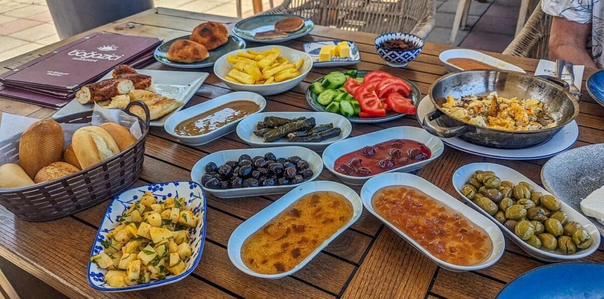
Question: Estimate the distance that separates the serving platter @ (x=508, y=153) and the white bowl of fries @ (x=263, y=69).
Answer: ~44.7cm

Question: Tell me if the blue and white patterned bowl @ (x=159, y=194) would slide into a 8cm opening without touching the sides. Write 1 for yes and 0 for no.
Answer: 0

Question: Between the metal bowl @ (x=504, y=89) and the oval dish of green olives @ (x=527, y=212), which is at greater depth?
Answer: the metal bowl

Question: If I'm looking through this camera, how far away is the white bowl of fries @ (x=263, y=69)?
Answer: ~88.4cm

